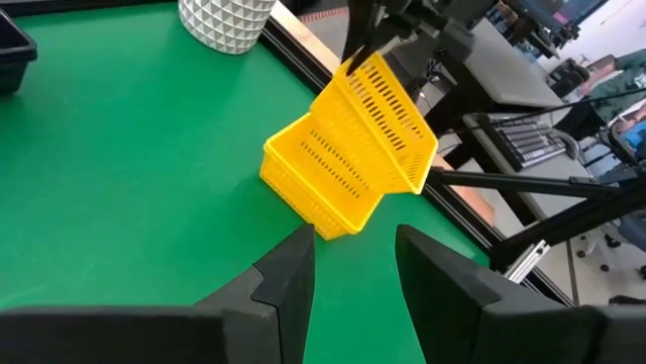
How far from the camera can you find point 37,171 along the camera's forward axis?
0.300 metres

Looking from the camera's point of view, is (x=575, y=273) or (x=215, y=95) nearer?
(x=215, y=95)

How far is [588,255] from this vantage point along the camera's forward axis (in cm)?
333.0

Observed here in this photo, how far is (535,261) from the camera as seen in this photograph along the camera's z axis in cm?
56.6

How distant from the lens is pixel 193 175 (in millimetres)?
385

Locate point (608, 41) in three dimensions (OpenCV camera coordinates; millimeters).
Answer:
(3299, -1668, 3779)

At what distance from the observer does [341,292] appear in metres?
0.407

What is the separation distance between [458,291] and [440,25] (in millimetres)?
299

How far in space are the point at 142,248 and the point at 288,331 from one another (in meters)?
0.299

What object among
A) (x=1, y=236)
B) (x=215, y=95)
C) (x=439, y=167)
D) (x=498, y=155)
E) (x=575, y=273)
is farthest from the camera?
(x=575, y=273)

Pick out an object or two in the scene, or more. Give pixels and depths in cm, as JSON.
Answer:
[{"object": "white pot", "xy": [224, 21], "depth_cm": 49.0}]

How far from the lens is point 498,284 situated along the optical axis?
0.065 metres

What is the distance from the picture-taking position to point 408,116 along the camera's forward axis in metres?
0.409

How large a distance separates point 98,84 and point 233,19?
21.3 centimetres

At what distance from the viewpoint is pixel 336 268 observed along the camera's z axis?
16.65 inches

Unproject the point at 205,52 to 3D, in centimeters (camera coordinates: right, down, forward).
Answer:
(-19.1, -21.0, 51.4)

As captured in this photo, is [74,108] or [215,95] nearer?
[74,108]

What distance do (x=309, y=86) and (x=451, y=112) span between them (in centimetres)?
44.1
